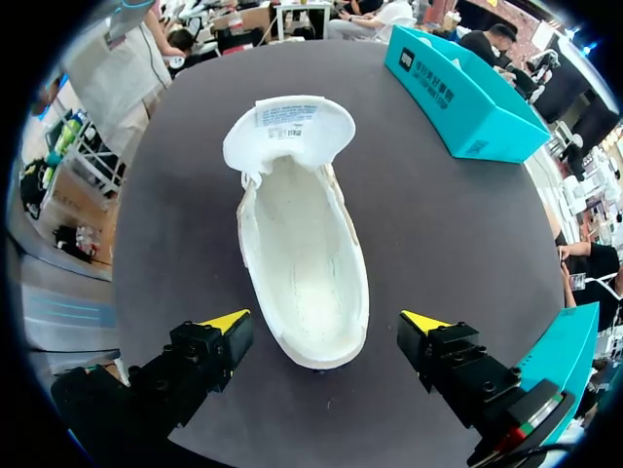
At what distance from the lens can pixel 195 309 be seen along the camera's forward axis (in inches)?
8.25

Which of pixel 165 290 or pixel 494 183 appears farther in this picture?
pixel 494 183

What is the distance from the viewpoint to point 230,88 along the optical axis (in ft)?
1.11

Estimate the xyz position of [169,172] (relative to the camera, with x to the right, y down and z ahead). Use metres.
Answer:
(-0.269, -0.117, 0.265)

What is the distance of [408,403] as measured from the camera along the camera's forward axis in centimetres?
18.7

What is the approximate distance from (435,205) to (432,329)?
0.24 m

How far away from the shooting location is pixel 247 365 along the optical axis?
0.20 meters

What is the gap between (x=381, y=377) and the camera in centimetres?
19.9

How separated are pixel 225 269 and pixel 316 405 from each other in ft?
0.65

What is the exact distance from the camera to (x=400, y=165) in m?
0.28

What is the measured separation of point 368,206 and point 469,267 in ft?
0.58

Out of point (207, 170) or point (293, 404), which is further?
point (207, 170)

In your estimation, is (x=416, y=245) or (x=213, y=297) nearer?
(x=213, y=297)

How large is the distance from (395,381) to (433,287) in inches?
5.12

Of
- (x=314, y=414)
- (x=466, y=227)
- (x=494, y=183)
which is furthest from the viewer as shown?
(x=494, y=183)

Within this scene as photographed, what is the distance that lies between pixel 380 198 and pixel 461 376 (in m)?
0.24

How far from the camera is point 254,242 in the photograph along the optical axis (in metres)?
0.14

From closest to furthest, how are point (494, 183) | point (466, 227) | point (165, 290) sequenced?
point (165, 290), point (466, 227), point (494, 183)

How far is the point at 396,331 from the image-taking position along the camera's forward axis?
21.6 centimetres

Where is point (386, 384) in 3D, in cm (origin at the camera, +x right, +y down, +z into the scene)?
(7.5, 17.6, 19.6)

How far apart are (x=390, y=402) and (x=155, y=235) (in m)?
0.40

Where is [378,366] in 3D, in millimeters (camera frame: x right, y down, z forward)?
(62, 149, 203)

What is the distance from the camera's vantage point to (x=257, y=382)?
19.0 cm
